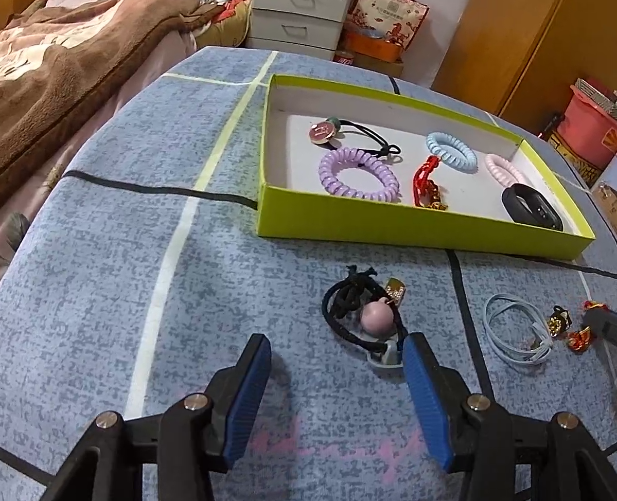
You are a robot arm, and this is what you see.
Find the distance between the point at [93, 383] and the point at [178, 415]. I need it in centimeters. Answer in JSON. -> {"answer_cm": 6.3}
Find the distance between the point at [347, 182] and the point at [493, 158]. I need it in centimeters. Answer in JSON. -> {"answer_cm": 18.4}
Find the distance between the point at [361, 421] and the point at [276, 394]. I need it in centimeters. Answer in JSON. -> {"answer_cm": 3.6}
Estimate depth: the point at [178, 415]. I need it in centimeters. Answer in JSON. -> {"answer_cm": 6.9}
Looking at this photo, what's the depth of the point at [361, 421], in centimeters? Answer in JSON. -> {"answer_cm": 11.5}
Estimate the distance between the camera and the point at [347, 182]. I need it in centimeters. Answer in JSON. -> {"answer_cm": 20.3}
